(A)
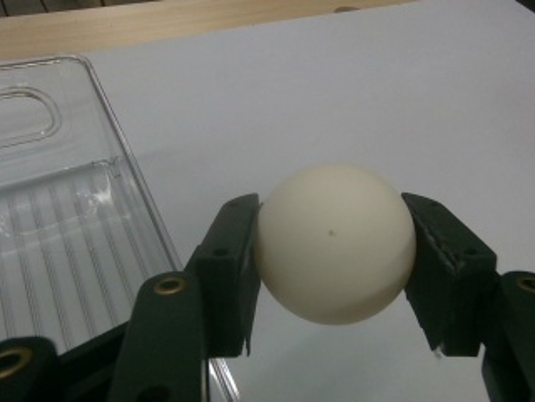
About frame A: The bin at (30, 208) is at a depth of 21.3 cm.
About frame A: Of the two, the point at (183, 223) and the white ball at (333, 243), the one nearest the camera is the white ball at (333, 243).
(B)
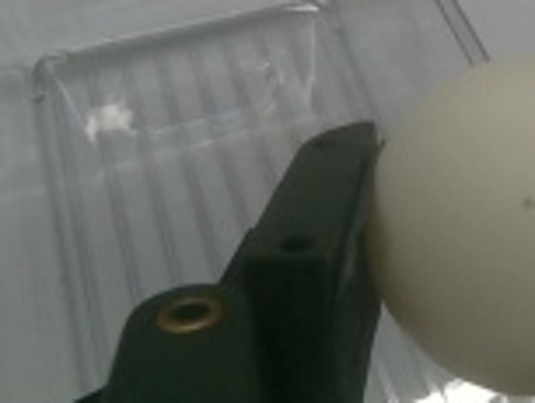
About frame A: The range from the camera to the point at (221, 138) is 26.1 cm.
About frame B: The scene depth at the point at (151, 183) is 22.5 cm.
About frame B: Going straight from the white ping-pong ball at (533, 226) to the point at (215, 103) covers 18.2 cm.
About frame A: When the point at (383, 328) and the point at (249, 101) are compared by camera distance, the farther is the point at (249, 101).
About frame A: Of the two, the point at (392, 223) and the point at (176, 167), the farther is the point at (176, 167).
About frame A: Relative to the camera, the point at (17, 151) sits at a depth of 20.8 cm.
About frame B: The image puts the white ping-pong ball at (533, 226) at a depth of 6.2 cm.
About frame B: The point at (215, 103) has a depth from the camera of 23.7 cm.
